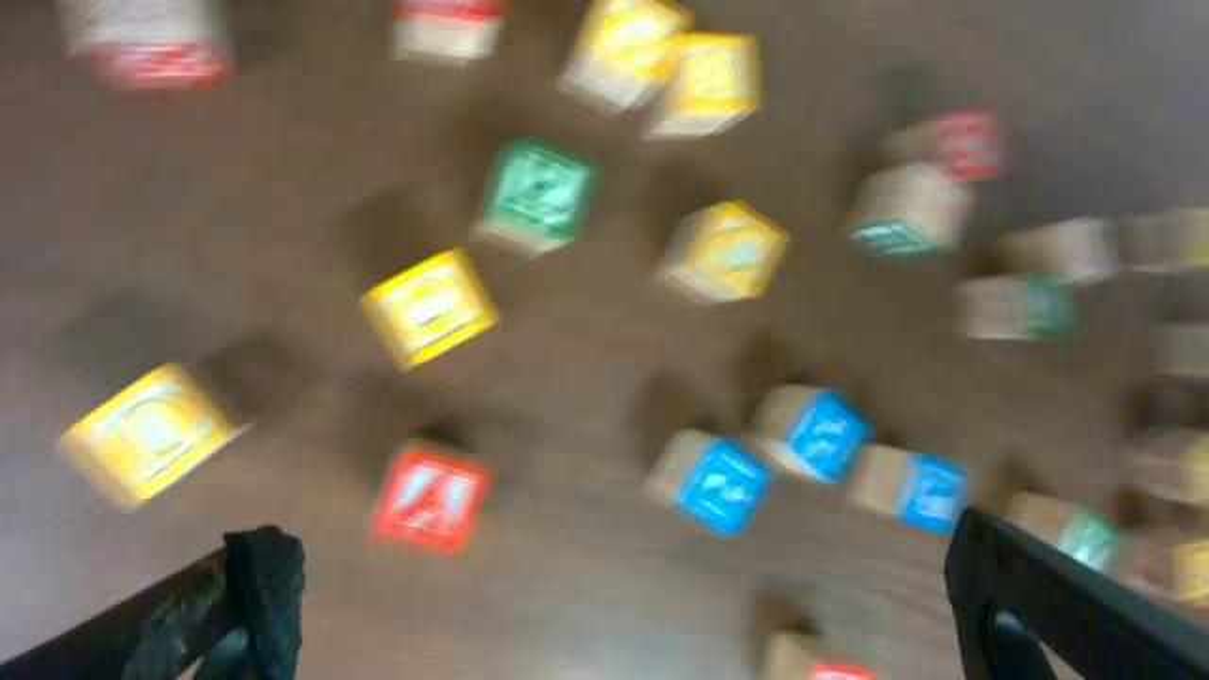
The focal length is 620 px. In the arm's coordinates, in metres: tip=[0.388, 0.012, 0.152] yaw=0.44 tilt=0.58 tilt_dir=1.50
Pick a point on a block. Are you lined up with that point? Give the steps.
Block: at (429, 310)
Spot straight below the gripper: (481, 437)
Gap right in the picture: about -0.022 m
Gap up in the picture: about 0.049 m
Picture right, in the arm's axes = (cos(yaw), sin(yaw)) = (cos(0.44), sin(0.44)) = (0.905, 0.426)
Picture up, in the arm's axes = (-sin(yaw), cos(yaw)) = (-0.426, 0.905)
Move = gap right * picture right + gap up * picture up = -0.022 * (0.905, 0.426) + 0.049 * (-0.426, 0.905) = (-0.041, 0.035) m
Goal = tip + move = (0.388, 0.012) + (-0.041, 0.035) = (0.347, 0.047) m
Distance to move = sqrt((-0.041)^2 + 0.035^2) = 0.054 m
Lined up (within 0.02 m)? 0.054 >= 0.02, so no
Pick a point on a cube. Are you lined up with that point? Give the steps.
Cube: at (136, 444)
Spot straight below the gripper: (481, 437)
Gap right in the picture: about -0.108 m
Gap up in the picture: about 0.005 m
Picture right, in the arm's axes = (cos(yaw), sin(yaw)) = (cos(0.44), sin(0.44)) = (0.905, 0.426)
Picture up, in the arm's axes = (-sin(yaw), cos(yaw)) = (-0.426, 0.905)
Move = gap right * picture right + gap up * picture up = -0.108 * (0.905, 0.426) + 0.005 * (-0.426, 0.905) = (-0.100, -0.041) m
Goal = tip + move = (0.388, 0.012) + (-0.100, -0.041) = (0.288, -0.029) m
Distance to move = sqrt((-0.100)^2 + (-0.041)^2) = 0.108 m
Lined up (within 0.02 m)? 0.108 >= 0.02, so no
